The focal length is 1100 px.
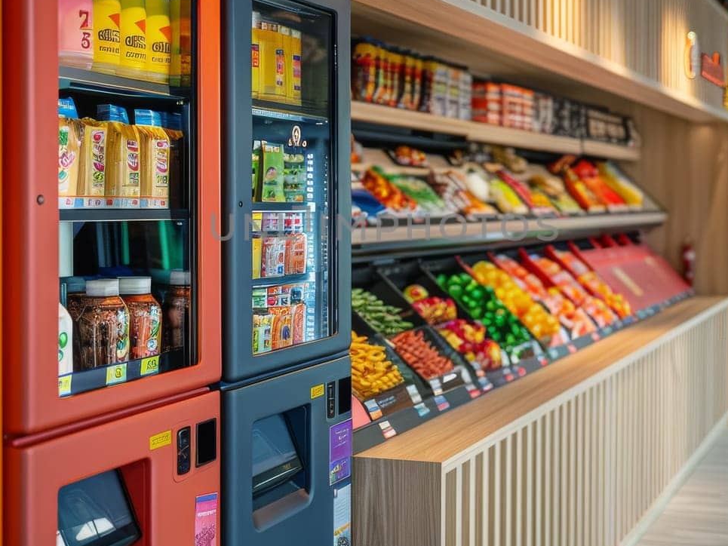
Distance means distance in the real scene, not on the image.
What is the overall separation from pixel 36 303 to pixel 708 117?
6.24 meters

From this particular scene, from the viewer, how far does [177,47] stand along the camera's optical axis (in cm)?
222

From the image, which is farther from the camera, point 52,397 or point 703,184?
point 703,184

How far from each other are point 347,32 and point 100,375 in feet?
3.84

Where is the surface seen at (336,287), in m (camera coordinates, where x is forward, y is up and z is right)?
(2.77, -0.04, -0.07)

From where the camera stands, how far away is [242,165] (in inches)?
91.1

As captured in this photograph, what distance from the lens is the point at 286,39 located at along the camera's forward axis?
2.61 metres

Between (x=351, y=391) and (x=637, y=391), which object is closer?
(x=351, y=391)

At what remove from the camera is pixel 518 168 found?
5540 mm

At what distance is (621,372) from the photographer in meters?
4.78

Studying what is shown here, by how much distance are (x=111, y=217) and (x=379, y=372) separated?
1428mm

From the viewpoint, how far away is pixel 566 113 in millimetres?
5763

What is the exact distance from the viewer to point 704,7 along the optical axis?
6796mm

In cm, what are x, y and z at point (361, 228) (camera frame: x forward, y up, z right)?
(342, 14, -1)

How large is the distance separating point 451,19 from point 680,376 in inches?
133

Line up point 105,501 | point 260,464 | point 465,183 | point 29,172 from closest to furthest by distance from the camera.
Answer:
1. point 29,172
2. point 105,501
3. point 260,464
4. point 465,183

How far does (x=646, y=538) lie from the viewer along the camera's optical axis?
5.18m

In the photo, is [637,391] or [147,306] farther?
[637,391]

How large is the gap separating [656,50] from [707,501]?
239 centimetres

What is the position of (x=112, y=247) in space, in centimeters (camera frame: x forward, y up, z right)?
(226, 5, -52)

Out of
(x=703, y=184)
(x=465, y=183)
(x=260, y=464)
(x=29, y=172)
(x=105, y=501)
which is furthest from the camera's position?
(x=703, y=184)

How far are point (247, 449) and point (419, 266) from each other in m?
2.10

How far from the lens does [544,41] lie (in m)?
3.94
